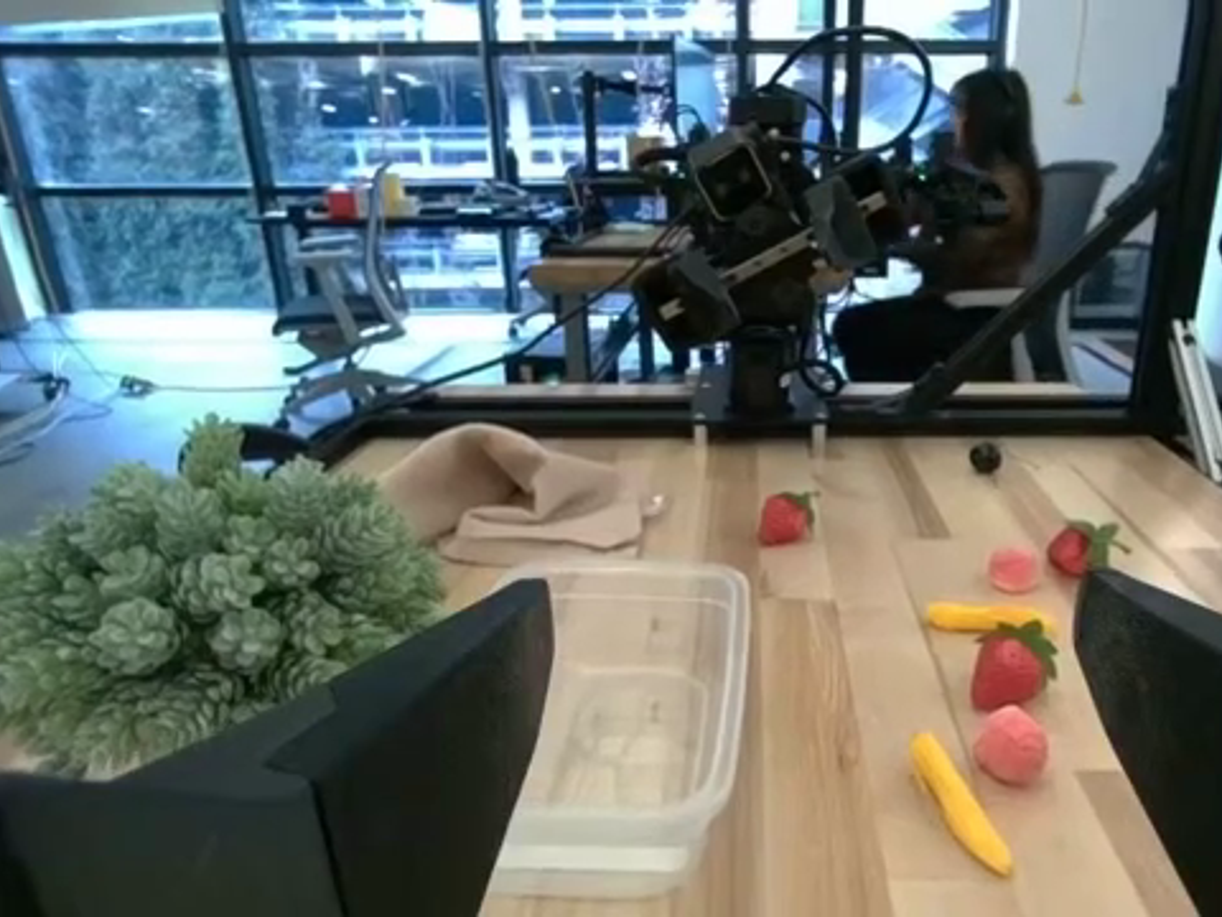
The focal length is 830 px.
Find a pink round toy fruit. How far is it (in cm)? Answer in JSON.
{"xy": [1011, 747], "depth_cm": 33.4}
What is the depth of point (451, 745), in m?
0.08
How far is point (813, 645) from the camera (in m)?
0.44
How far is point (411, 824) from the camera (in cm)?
7.1
